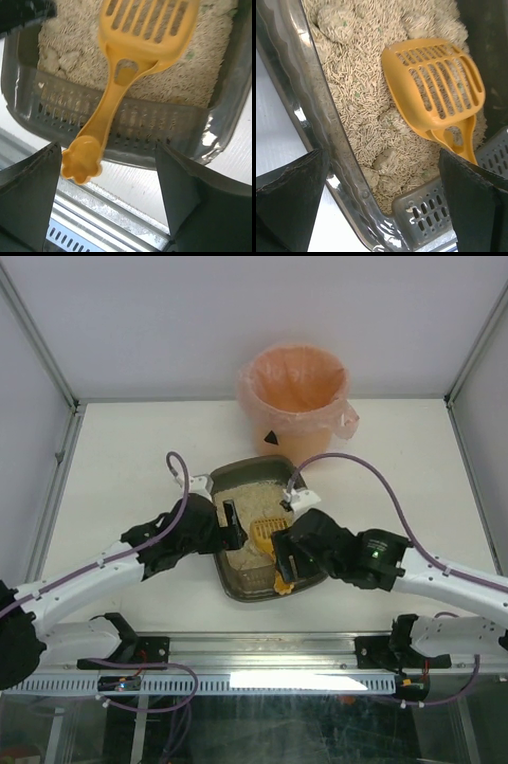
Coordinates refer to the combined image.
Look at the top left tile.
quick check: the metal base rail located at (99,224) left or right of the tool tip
Left, that's it.
